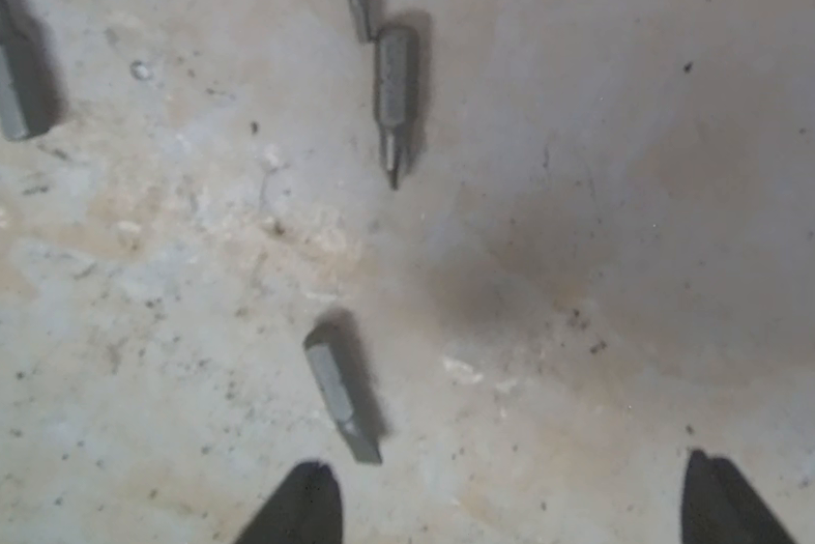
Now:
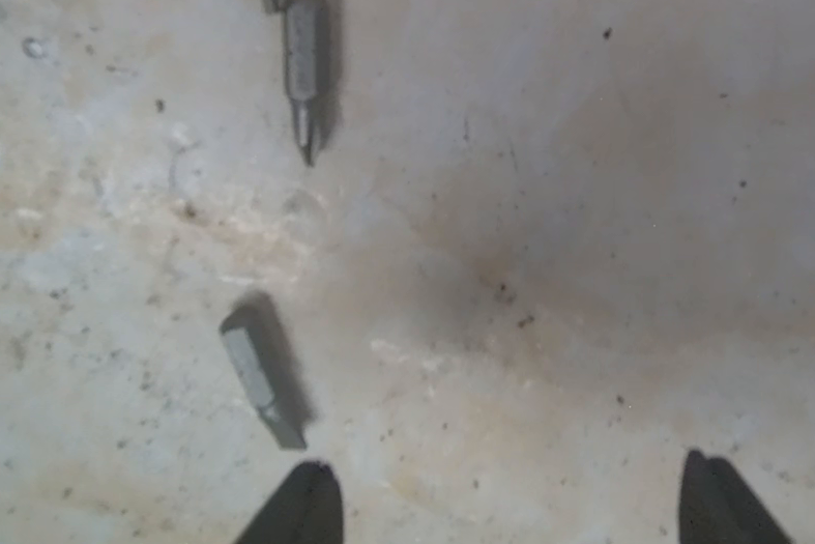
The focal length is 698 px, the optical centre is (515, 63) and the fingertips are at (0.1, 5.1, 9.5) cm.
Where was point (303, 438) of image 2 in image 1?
[379, 453]
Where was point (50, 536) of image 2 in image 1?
[135, 534]
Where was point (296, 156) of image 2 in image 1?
[382, 180]
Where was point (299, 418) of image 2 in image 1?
[375, 432]
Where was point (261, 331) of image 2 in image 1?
[342, 347]
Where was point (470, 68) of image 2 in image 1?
[552, 99]
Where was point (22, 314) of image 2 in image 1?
[119, 321]
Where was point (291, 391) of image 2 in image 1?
[368, 406]
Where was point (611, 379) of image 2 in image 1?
[681, 408]
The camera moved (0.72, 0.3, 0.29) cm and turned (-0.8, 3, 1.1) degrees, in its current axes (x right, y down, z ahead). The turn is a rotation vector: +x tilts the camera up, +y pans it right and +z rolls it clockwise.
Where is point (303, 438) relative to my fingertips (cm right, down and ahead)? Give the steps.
Match in image 1: (379, 453)
Lens distortion: small
Corrected for the turn = (379, 453) rotated by (0.8, -3, -1.1) degrees = (349, 448)
Shift in x = 349 − 303 = 46 px
Pixels from centre = 349 − 515 = -166 px
Depth = (focal length × move right − pixels from centre × move ahead) ÷ shift = (698 × 0.72 − (-166) × 0.29) ÷ 46 = (502.56 − (-48.14)) ÷ 46 = 550.7 ÷ 46 = 12.0 cm
Right of the camera ≈ -3.6 cm
Down from the camera ≈ 6.0 cm
Offset = (right, down, depth) − fingertips = (-3.6, 6.0, 12.0) − (0.1, 5.1, 9.5) = (-3.7, 0.9, 2.5) cm
Is that point where the fingertips would close? no
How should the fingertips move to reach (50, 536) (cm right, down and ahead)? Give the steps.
Match in image 1: (135, 534)
Lens distortion: small
Corrected for the turn = (135, 534) rotated by (0.8, -3, -1.1) degrees = (99, 542)
Shift in x = 99 − 50 = 49 px
Pixels from centre = 99 − 515 = -416 px
Depth = (focal length × move right − pixels from centre × move ahead) ÷ shift = (698 × 0.72 − (-416) × 0.29) ÷ 49 = (502.56 − (-120.64)) ÷ 49 = 623.2 ÷ 49 = 12.7 cm
Right of the camera ≈ -8.5 cm
Down from the camera ≈ 8.0 cm
Offset = (right, down, depth) − fingertips = (-8.5, 8.0, 12.7) − (0.1, 5.1, 9.5) = (-8.6, 2.9, 3.2) cm
Is that point where the fingertips would close? no
